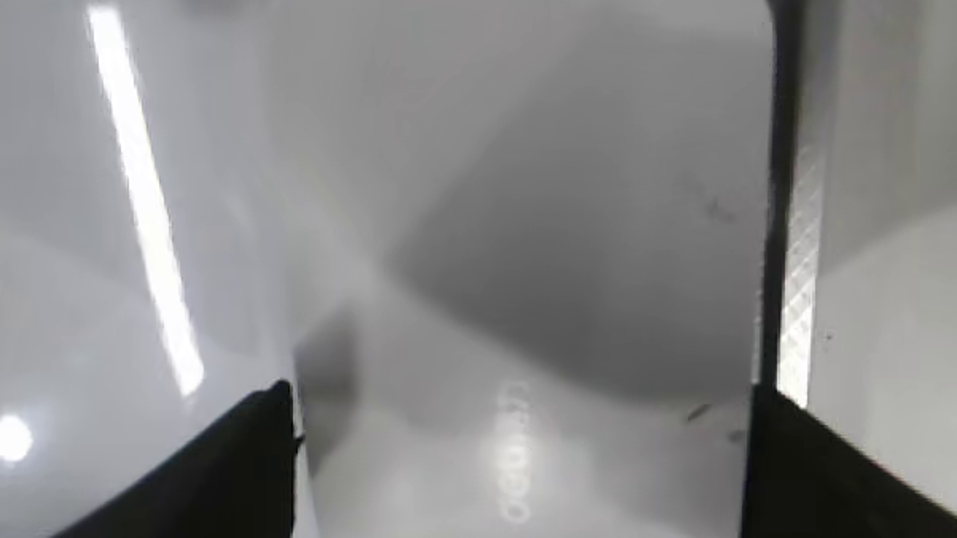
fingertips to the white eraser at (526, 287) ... 3.4 cm
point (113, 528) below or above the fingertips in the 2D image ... below
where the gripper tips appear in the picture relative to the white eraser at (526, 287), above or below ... below
